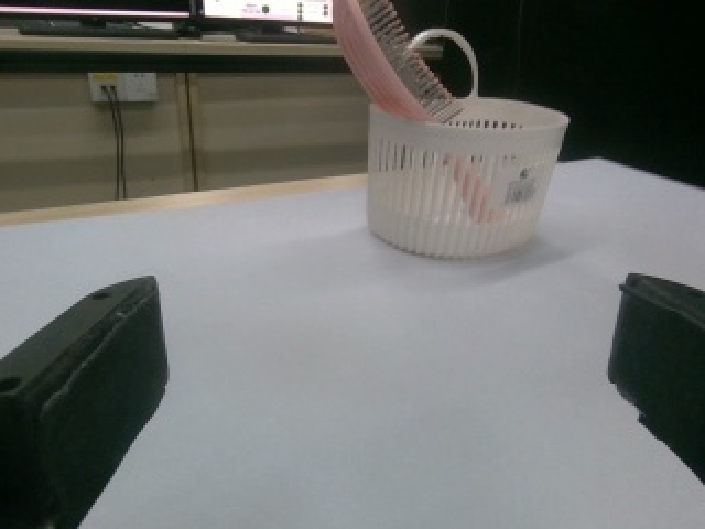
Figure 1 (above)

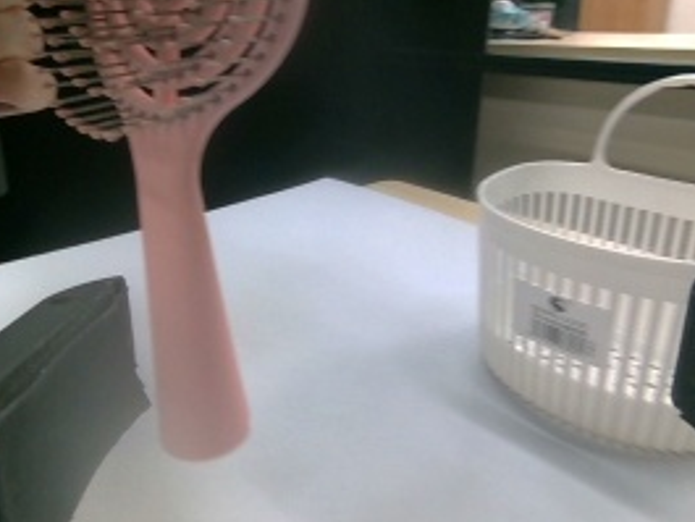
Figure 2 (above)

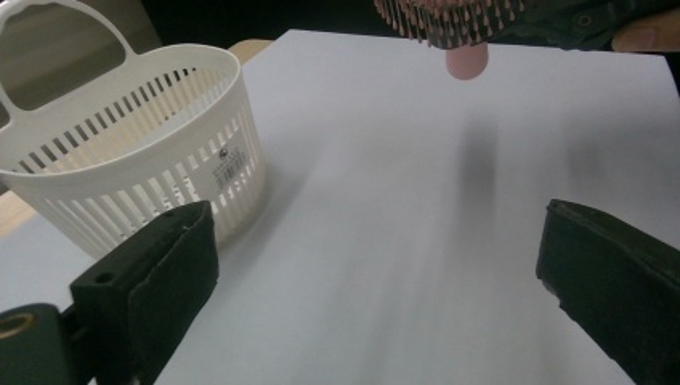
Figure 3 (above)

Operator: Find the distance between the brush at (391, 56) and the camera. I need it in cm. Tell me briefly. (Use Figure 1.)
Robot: 31.0 centimetres or so.
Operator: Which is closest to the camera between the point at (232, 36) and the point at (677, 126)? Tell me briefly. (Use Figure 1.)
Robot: The point at (677, 126) is nearer the lens.
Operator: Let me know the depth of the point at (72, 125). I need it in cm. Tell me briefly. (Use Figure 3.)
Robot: The camera is 23.4 centimetres from the point at (72, 125).
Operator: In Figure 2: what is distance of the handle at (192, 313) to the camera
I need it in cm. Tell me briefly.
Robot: Depth: 17.1 centimetres.
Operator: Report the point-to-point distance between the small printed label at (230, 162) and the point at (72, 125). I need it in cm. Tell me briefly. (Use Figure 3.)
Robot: Roughly 11.1 centimetres in a straight line.
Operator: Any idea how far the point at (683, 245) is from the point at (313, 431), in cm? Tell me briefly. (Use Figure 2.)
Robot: Estimated: 22.2 centimetres.
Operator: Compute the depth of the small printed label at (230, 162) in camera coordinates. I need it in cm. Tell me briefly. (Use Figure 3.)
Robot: Its depth is about 23.1 centimetres.
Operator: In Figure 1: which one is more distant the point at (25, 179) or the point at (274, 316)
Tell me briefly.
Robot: It would be the point at (25, 179).
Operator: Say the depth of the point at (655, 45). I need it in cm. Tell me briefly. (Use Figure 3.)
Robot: I'd estimate 15.2 centimetres.
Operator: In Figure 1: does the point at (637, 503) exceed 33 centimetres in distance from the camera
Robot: no
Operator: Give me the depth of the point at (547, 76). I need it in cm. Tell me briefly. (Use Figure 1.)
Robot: Close to 153.2 centimetres.
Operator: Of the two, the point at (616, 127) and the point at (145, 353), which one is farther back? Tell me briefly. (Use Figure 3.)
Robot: Farther: the point at (616, 127)
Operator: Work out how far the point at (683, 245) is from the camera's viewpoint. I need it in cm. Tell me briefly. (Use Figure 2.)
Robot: Looks like 30.8 centimetres.
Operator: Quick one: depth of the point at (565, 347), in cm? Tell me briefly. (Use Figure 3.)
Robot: Approximately 18.8 centimetres.
